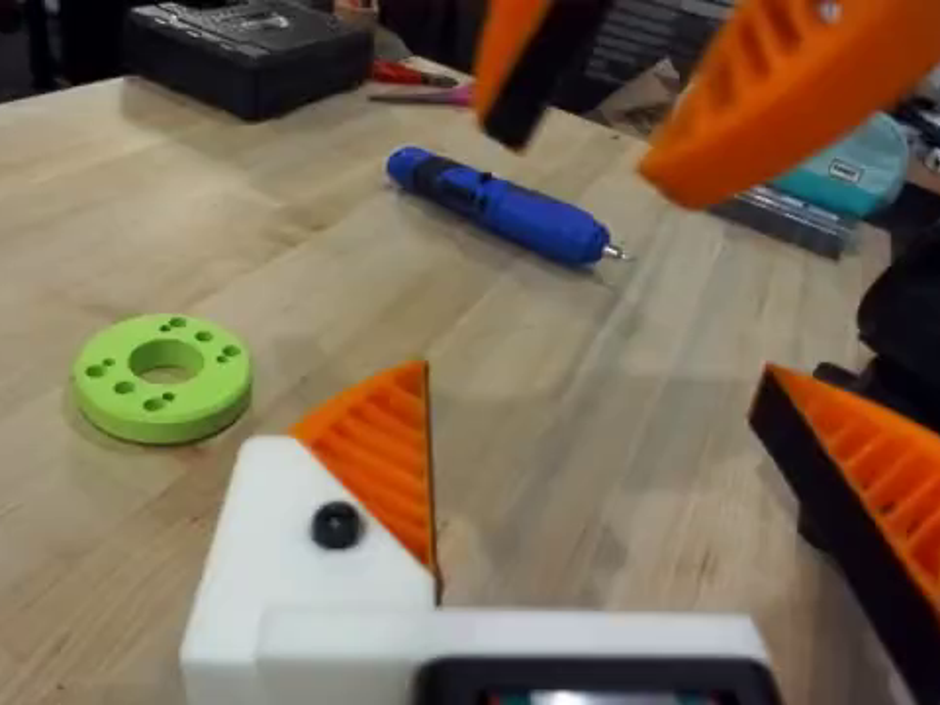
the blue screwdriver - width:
43 mm
